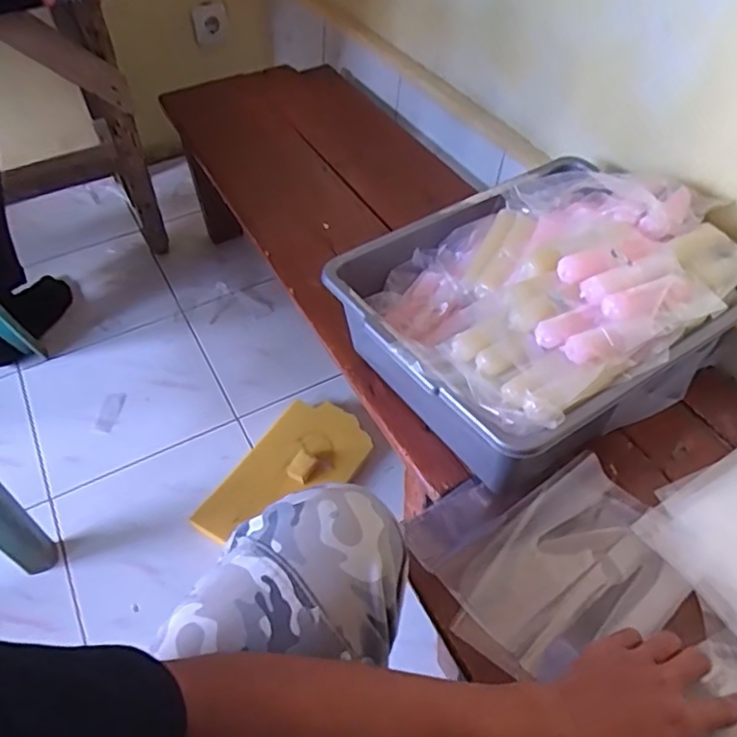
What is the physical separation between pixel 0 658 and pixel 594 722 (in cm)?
35.5

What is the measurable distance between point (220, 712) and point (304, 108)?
1.044m

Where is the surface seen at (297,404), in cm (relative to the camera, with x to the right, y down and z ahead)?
(-11.6, 5.9, 104.6)

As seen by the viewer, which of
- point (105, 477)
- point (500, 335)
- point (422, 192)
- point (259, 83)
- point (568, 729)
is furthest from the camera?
point (259, 83)

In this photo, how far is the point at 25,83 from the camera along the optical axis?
1.162 metres

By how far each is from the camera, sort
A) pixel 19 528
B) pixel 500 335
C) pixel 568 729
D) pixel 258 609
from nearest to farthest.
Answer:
pixel 568 729
pixel 258 609
pixel 500 335
pixel 19 528

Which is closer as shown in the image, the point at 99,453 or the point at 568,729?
the point at 568,729

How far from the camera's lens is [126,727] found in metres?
0.354

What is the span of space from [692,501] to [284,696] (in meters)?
0.425

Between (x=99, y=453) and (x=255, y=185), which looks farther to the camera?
(x=255, y=185)

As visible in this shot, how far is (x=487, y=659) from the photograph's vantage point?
518 mm

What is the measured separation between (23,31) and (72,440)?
2.061 ft

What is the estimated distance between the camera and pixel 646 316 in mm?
545

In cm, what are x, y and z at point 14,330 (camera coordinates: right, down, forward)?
(-63.0, -6.7, 114.2)

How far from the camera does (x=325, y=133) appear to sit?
1.126 m

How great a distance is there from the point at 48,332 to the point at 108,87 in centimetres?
46.2

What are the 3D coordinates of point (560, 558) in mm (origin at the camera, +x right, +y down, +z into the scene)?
(176, 174, 569)

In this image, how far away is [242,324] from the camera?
1239 millimetres

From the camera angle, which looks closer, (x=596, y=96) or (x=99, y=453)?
(x=596, y=96)

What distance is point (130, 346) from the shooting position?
3.948 ft

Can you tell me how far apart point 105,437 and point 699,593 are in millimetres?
890

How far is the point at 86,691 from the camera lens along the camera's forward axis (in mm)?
352

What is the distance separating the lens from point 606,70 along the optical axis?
2.784 ft
